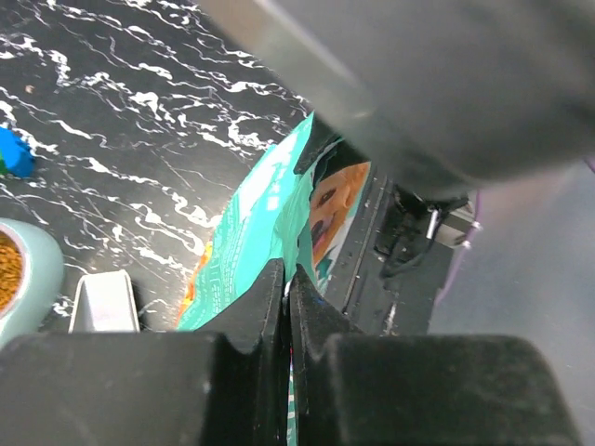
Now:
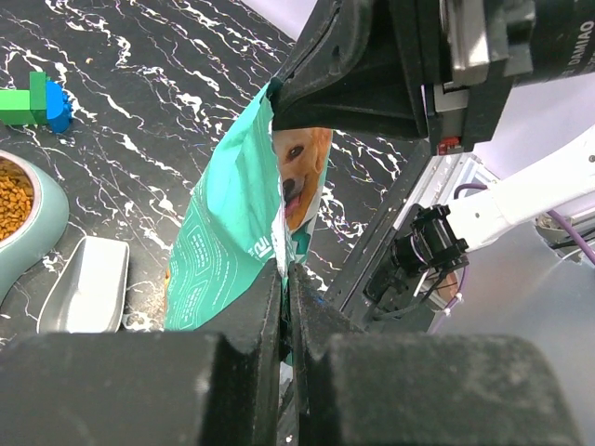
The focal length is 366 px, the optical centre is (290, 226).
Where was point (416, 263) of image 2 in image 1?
[422, 205]
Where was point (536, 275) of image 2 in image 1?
[558, 177]
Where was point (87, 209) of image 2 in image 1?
[79, 246]
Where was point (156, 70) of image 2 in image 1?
[100, 76]
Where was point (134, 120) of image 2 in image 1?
[95, 139]
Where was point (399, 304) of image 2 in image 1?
[413, 251]
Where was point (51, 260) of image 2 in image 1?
[61, 306]
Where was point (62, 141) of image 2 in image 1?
[32, 184]
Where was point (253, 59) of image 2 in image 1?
[198, 29]
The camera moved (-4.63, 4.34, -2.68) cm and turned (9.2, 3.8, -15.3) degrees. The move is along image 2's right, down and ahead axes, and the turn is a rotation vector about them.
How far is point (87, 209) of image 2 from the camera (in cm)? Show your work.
In image 1: (79, 246)
Lens distortion: small
Without the rotation = (79, 246) rotated by (-9.2, -3.8, 15.3) degrees = (38, 244)
Shift in x = 38 − 87 = -49 px
Pixels from centre = 38 − 290 = -252 px
Depth = (focal length × move right − pixels from centre × move ahead) ÷ shift = (366 × (-4.63) − (-252) × (-2.68)) ÷ (-49) = (-1694.58 − 675.36) ÷ (-49) = -2369.94 ÷ (-49) = 48.4 cm
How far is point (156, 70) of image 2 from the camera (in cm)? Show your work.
In image 1: (100, 76)
Lens distortion: small
Without the rotation = (100, 76) rotated by (-9.2, -3.8, 15.3) degrees = (119, 91)
Shift in x = 119 − 156 = -37 px
Pixels from centre = 119 − 290 = -171 px
Depth = (focal length × move right − pixels from centre × move ahead) ÷ shift = (366 × (-4.63) − (-171) × (-2.68)) ÷ (-37) = (-1694.58 − 458.28) ÷ (-37) = -2152.86 ÷ (-37) = 58.2 cm
